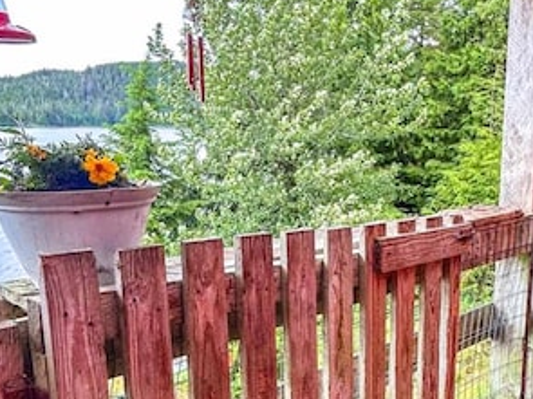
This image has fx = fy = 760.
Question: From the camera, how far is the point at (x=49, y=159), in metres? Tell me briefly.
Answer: Looks like 1.38 metres.

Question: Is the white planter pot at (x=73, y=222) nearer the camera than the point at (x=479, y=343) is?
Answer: Yes

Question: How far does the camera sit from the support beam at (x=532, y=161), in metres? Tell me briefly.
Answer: 2.95 metres.

